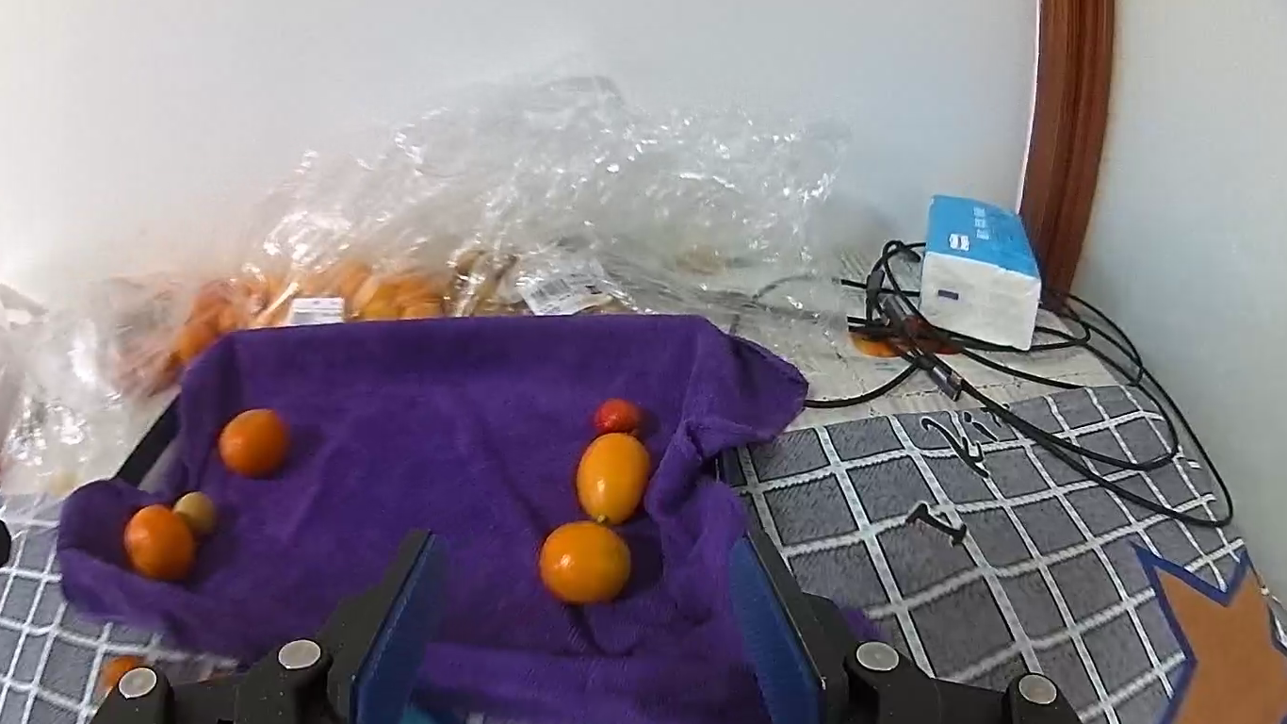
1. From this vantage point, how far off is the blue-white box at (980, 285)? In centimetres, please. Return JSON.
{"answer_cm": 31.5}
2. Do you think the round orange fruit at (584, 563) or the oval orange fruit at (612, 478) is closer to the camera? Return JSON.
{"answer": "round orange fruit"}
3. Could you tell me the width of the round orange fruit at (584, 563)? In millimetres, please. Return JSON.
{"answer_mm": 35}
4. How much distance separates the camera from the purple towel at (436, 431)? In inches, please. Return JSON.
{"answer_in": 12.1}
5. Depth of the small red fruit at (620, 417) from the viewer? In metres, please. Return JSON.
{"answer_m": 0.278}
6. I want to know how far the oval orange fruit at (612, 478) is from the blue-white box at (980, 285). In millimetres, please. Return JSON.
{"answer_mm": 280}
